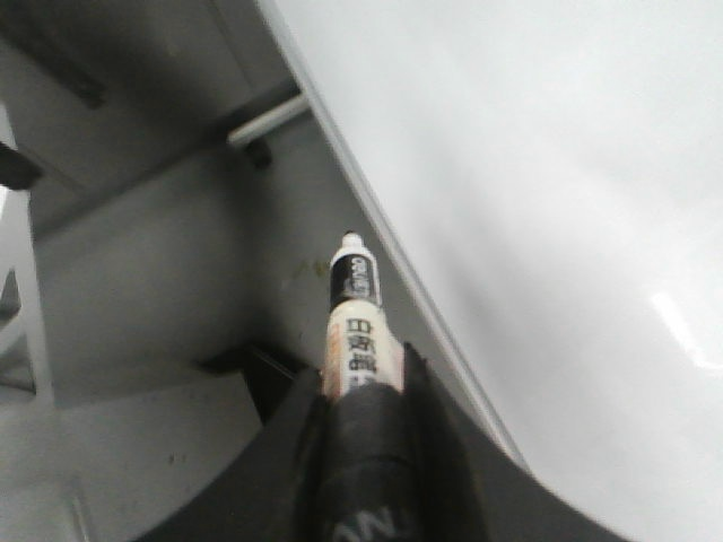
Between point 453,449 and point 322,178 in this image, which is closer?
point 453,449

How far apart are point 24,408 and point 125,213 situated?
82.7cm

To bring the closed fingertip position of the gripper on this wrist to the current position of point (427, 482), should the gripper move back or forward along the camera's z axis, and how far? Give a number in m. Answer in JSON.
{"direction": "back", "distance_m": 0.043}

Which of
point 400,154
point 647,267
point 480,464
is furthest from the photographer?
point 400,154

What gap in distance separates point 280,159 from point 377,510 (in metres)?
1.25

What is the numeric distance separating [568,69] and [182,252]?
1.08 metres

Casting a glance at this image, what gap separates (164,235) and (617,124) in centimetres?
113.4

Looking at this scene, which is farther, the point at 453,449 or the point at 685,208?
the point at 685,208

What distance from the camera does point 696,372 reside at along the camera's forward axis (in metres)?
0.26

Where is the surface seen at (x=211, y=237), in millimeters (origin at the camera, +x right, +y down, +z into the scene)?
(-326, -45, 1243)

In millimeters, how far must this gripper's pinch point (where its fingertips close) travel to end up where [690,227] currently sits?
202

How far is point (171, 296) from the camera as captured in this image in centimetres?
121.4

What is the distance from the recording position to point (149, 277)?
123.4 cm

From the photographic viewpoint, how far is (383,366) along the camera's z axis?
11.0cm

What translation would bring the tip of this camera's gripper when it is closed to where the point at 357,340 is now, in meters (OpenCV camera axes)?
(-0.003, -0.014, 0.006)

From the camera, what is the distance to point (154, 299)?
1.22 m

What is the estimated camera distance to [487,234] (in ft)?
1.15

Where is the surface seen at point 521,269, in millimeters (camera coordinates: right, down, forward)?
(97, 7, 332)

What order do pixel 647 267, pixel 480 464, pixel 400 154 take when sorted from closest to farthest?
pixel 480 464 → pixel 647 267 → pixel 400 154

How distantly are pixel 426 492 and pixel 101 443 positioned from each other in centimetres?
62.0

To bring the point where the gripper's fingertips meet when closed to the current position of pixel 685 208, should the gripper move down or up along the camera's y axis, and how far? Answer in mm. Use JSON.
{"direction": "up", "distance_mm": 54}

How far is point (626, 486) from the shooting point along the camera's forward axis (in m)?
0.30

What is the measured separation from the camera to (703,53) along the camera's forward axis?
0.23 metres

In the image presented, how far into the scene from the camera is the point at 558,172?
30.0cm

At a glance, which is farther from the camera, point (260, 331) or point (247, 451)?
point (260, 331)

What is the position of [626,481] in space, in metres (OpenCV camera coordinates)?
(0.145, 0.121, 0.304)

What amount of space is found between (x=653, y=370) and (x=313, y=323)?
2.969ft
